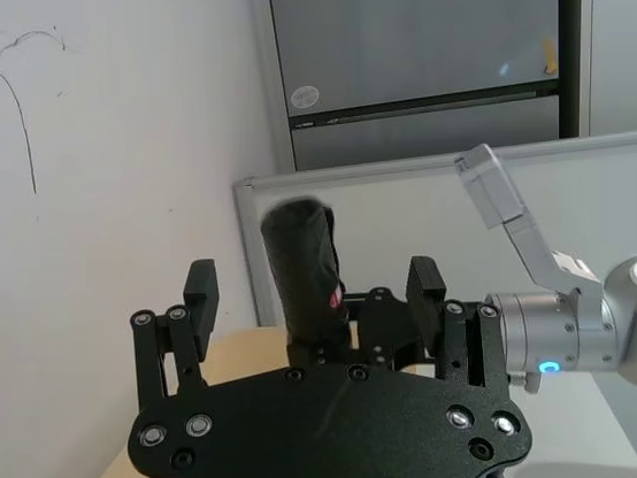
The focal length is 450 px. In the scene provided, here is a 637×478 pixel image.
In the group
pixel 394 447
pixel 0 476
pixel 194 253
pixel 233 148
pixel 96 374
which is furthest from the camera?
pixel 233 148

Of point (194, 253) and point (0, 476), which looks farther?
point (194, 253)

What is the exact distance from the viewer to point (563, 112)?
3.523 feet

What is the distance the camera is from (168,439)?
4.12 inches

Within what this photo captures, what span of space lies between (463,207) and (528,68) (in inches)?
21.91

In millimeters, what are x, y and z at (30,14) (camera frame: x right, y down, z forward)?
(-243, -190, 366)

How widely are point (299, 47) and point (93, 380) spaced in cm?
90.2

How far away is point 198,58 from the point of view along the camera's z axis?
26.05 inches

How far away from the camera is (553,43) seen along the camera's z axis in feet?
3.367

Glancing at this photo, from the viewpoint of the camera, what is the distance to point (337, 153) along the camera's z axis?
1.157 metres

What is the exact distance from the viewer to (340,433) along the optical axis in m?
0.105

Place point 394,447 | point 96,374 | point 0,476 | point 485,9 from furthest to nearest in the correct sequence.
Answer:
point 485,9, point 96,374, point 0,476, point 394,447

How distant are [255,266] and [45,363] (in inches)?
17.25

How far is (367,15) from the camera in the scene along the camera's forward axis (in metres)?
1.052

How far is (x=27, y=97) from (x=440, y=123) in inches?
36.81

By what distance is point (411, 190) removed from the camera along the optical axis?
2.338ft

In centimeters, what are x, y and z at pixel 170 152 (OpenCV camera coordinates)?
(-19.4, -11.4, 58.5)

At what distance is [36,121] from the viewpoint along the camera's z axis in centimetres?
37.3

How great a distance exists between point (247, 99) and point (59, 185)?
1.743 ft

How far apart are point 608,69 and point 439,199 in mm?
591

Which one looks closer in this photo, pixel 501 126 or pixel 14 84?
pixel 14 84

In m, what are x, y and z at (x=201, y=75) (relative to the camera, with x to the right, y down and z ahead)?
(-0.178, -0.250, 0.674)

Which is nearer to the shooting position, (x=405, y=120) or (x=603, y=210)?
(x=603, y=210)
